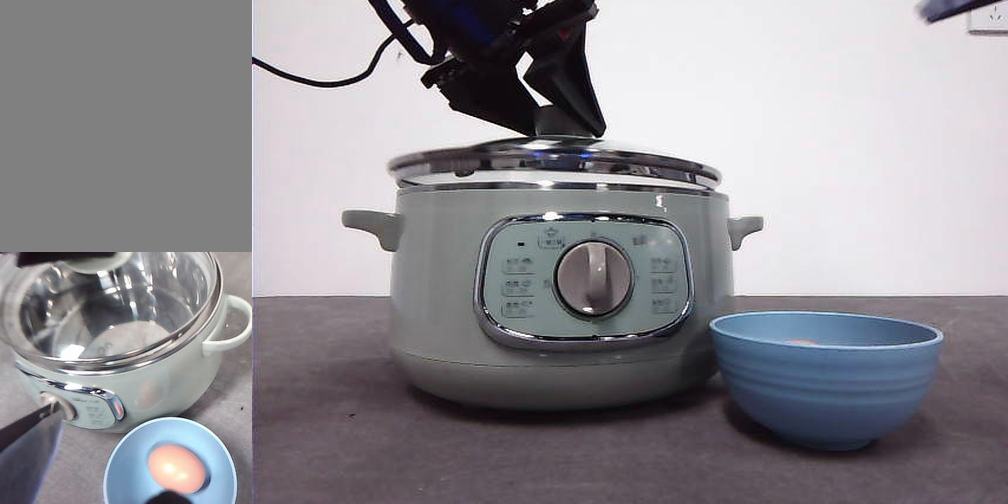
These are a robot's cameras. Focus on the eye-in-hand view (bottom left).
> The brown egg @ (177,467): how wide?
0.061 metres.
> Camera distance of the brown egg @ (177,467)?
0.312 metres.
